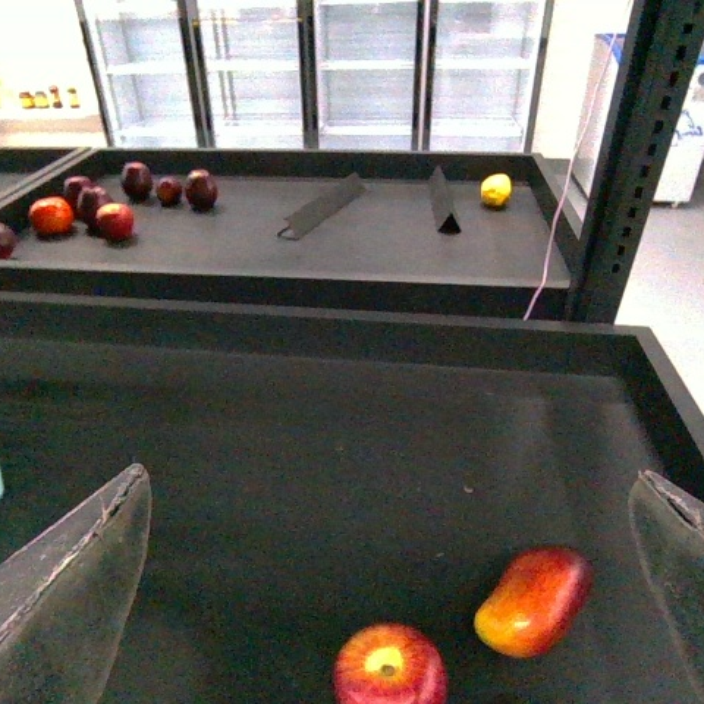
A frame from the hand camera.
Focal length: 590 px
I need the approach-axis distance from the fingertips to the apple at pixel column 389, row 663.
6.7 in
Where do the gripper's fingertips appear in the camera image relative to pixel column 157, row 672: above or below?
above
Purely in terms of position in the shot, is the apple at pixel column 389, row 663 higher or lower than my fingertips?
lower
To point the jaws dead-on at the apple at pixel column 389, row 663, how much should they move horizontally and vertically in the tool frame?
right by 1.0 in, then down by 12.6 in
